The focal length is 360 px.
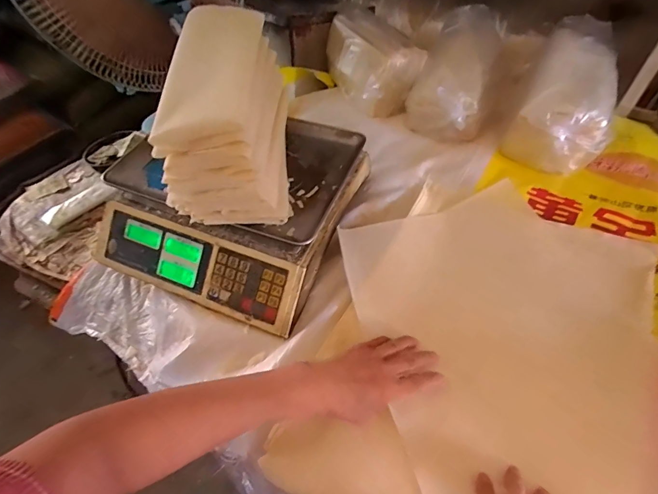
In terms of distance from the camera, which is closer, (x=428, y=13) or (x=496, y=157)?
(x=496, y=157)

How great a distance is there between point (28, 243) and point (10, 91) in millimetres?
852

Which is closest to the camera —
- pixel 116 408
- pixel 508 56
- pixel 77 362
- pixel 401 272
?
pixel 116 408

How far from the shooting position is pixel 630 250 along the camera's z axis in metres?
0.503

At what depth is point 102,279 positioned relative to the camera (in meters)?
0.621

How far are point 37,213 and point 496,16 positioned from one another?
1080 mm

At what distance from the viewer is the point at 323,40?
86.0 cm

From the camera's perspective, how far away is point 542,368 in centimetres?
44.4

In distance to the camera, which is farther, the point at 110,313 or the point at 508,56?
the point at 508,56

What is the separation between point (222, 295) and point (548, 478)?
42.9 cm

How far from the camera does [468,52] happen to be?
65.7 cm

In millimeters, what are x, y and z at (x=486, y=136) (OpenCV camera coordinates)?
(302, -212, 688)

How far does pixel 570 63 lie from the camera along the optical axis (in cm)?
59.5

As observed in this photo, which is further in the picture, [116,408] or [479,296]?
[479,296]

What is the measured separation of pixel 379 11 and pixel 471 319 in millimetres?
809

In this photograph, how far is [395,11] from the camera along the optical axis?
2.863ft

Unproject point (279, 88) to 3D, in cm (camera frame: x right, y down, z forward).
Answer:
(-7.4, -24.1, 54.9)

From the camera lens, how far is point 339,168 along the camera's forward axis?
21.24 inches

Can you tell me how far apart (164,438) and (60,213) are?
0.614 m

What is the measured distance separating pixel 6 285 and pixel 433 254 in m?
1.268

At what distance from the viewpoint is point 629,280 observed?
478 mm

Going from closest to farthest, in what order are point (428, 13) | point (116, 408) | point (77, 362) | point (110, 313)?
point (116, 408) < point (110, 313) < point (428, 13) < point (77, 362)

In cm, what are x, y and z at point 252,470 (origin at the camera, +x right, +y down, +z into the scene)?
(-9.0, 26.0, 42.7)
